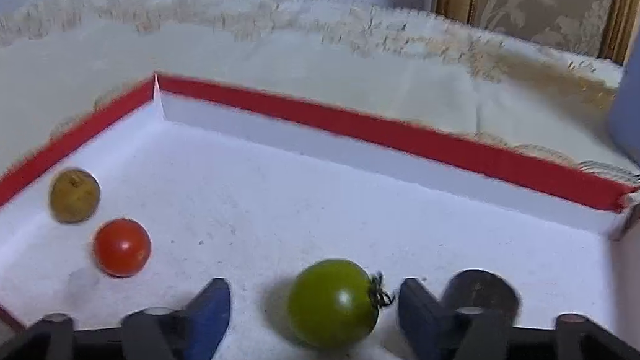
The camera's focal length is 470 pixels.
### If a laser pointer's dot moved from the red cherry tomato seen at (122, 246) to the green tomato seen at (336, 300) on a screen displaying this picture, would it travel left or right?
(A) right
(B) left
(A)

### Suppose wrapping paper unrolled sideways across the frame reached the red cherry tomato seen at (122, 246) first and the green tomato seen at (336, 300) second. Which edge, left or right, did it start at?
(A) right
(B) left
(B)

